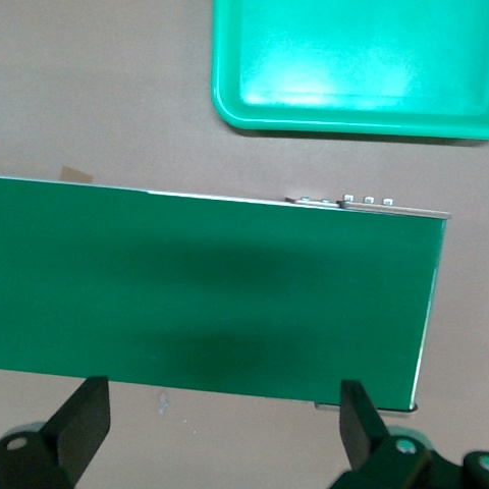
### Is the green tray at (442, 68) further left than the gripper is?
no

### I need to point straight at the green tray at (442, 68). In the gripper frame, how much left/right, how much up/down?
170 mm to the right, then 188 mm up.

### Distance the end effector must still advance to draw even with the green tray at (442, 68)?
184 mm.

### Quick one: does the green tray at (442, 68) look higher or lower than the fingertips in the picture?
Higher.

